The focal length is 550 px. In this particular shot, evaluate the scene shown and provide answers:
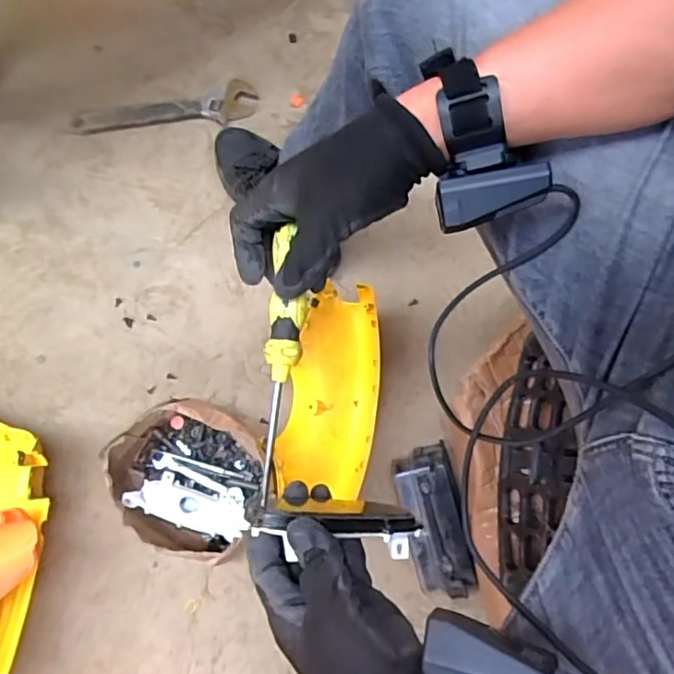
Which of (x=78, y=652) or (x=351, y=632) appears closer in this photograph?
(x=351, y=632)

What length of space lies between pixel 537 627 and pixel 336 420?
432 mm

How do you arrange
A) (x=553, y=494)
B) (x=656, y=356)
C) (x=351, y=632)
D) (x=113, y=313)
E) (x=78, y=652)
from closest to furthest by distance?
1. (x=351, y=632)
2. (x=656, y=356)
3. (x=553, y=494)
4. (x=78, y=652)
5. (x=113, y=313)

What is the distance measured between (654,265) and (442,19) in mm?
214

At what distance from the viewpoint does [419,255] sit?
0.83 m

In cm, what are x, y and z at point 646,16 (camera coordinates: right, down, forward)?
(16.6, -17.2, 29.5)

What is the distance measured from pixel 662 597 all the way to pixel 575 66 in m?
0.31

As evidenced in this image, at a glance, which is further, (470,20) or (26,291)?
(26,291)

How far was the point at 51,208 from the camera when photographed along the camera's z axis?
876mm

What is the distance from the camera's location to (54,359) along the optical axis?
2.700ft

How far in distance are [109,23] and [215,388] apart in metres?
0.64

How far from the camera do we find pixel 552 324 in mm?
416

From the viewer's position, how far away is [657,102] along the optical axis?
32.0cm

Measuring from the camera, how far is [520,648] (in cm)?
30.2

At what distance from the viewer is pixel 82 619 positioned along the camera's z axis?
2.408ft

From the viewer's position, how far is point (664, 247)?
35.4cm

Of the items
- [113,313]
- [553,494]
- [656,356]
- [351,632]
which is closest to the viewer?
[351,632]

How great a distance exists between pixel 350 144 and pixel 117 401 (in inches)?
23.94

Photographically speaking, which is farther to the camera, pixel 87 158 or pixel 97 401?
pixel 87 158

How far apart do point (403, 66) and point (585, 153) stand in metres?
0.15

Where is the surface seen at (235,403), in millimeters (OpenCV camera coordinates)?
(-145, 95, 791)

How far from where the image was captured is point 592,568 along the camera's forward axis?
1.175 ft

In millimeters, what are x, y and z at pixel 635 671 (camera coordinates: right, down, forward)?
(170, 190, 314)
